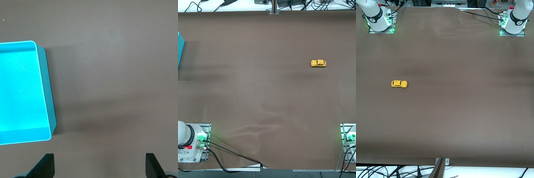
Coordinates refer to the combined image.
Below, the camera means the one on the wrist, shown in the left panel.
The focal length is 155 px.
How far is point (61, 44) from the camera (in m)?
0.554
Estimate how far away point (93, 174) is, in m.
0.672
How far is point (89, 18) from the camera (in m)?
0.542
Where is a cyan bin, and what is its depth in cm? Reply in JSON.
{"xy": [47, 91], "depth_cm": 53.2}
